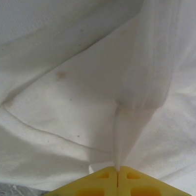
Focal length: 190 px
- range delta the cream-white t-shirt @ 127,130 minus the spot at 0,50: 0.035 metres.
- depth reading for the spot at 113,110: 0.134 metres.
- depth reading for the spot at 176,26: 0.114 metres.
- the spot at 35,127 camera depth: 0.127 metres.
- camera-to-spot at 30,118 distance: 0.123 metres.
